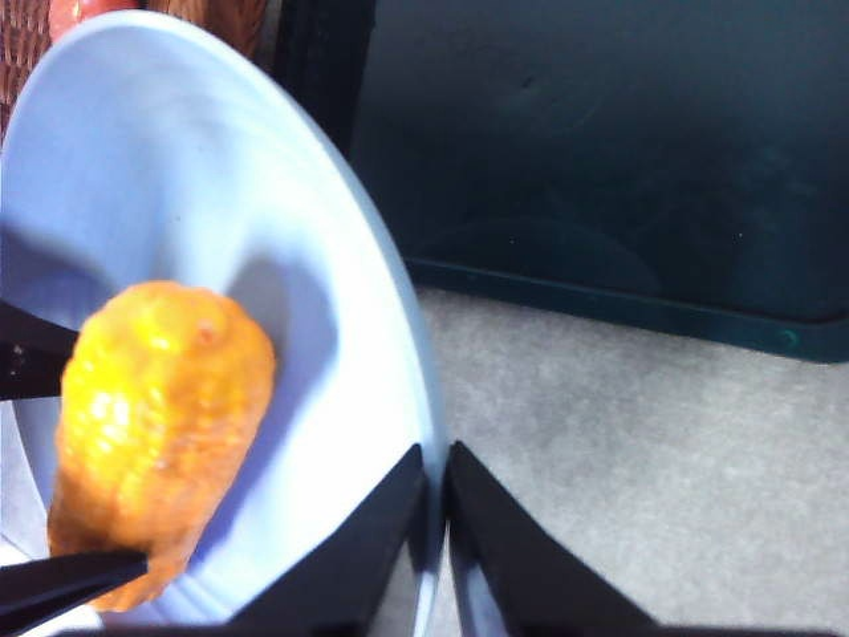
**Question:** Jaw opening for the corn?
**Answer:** It measures about 4.7 cm.

